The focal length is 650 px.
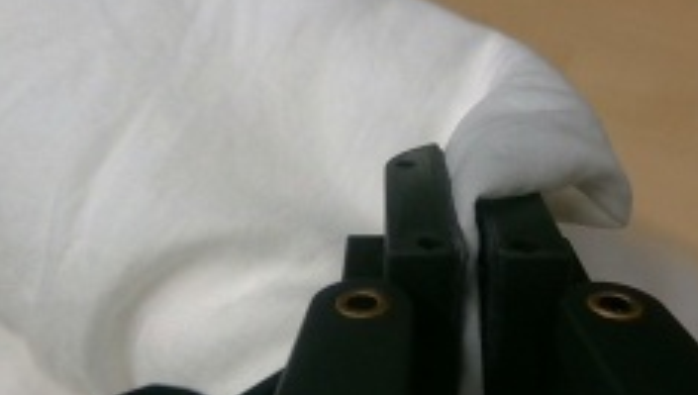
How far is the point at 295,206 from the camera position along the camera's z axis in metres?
0.13

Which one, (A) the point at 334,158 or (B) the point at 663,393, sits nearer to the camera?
(B) the point at 663,393

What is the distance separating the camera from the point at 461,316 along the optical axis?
8.1 centimetres

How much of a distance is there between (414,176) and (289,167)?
41 millimetres

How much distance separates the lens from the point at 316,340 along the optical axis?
67mm

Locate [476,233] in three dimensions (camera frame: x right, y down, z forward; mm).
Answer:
(18, 5, 90)

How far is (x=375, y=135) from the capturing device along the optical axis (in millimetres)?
125

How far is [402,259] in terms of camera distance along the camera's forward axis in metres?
0.08

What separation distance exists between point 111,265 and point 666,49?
20.5cm

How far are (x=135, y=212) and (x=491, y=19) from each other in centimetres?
18.7

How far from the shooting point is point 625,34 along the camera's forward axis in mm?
243

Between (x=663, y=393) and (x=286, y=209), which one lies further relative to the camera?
(x=286, y=209)

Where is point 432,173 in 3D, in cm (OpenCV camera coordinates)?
(1.3, -0.4, 9.8)

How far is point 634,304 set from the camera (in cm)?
7.0

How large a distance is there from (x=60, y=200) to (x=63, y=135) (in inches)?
0.56

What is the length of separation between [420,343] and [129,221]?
77 mm

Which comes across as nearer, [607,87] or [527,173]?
[527,173]

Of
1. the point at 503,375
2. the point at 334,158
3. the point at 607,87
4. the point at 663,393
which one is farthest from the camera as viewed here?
the point at 607,87

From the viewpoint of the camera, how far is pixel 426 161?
10.3cm

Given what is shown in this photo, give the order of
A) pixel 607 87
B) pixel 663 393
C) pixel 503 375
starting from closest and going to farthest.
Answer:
pixel 663 393
pixel 503 375
pixel 607 87

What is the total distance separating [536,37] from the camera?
25.4cm

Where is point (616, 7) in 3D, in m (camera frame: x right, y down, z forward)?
(0.109, -0.078, 0.254)

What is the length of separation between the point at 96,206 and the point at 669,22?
21.7 centimetres
